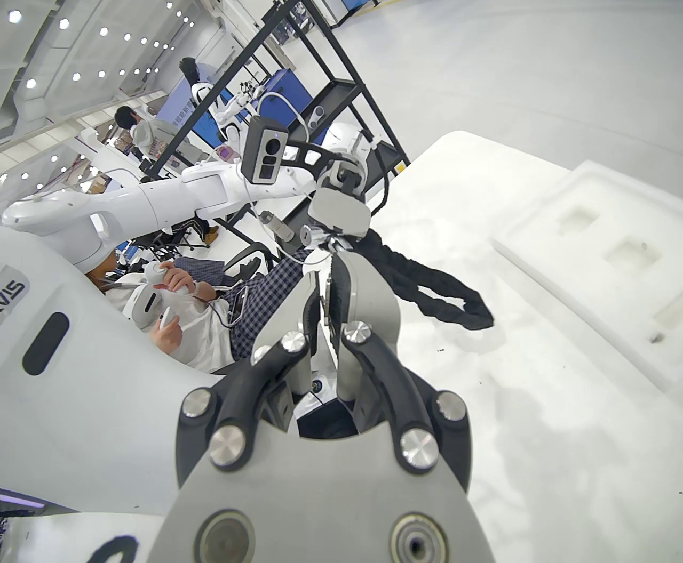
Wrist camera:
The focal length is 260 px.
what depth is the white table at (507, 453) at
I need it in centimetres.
Roughly 32.4 centimetres.
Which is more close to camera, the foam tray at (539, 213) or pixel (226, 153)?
The foam tray at (539, 213), I think.
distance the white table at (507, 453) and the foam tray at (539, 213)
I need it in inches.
About 15.0 inches apart.
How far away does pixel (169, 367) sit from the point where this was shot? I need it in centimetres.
Around 39.0 centimetres.
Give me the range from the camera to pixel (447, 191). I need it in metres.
It's 0.606 metres away.
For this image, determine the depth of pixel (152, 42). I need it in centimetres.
I'd estimate 485.7 centimetres.
